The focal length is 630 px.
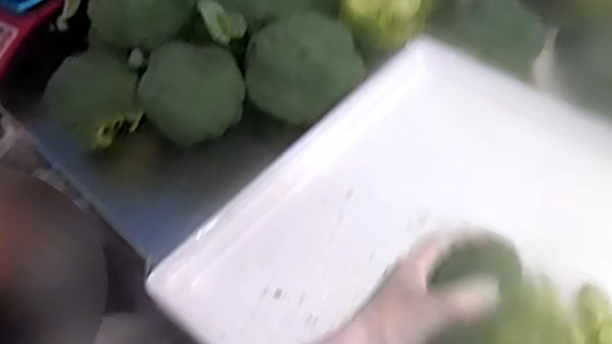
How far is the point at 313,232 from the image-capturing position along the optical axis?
2.125ft

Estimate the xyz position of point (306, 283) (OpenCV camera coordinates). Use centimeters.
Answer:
(0.5, 10.1, 61.3)

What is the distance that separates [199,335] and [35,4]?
1.839 feet

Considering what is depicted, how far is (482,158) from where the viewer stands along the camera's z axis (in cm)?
68.4

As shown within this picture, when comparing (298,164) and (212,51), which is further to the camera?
(212,51)

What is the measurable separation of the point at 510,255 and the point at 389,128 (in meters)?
0.259

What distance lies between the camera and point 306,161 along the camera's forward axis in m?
0.686

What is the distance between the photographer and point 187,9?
76.2cm

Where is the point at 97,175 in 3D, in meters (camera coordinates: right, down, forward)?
(-0.251, -0.001, 0.860)

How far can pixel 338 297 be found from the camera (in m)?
0.598

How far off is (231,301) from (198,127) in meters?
0.242

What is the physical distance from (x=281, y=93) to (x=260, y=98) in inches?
1.10

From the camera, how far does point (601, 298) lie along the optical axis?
52.4cm

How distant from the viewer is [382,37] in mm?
832

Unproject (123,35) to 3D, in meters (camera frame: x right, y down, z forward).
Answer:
(-0.194, -0.154, 0.734)

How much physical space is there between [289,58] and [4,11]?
0.436 metres

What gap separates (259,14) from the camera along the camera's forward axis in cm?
80.1

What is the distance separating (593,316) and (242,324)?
0.301 metres

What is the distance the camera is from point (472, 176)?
0.676 meters
